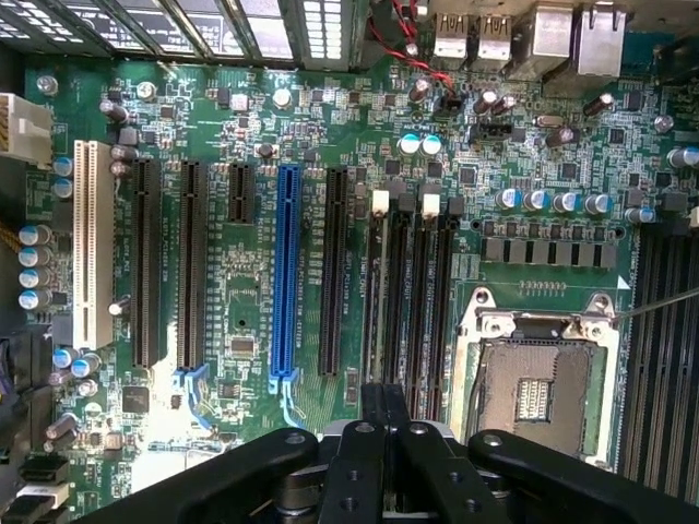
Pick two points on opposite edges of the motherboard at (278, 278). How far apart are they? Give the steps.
Physical span ≈ 26.6 cm
Edges: (43, 287), (636, 265)
Span in pixels = √((636 − 43)² + (287 − 265)²) = 593 px
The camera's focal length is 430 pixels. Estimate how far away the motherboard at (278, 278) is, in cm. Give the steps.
Depth = focal length × physical span ÷ span in pixels = 430 × 26.6 ÷ 593 = 19.3 cm
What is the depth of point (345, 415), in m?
0.197
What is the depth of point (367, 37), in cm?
17.3
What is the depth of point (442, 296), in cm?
19.1
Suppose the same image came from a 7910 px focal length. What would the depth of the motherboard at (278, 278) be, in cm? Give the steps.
Depth = focal length × physical span ÷ span in pixels = 7910 × 26.6 ÷ 593 = 354.8 cm
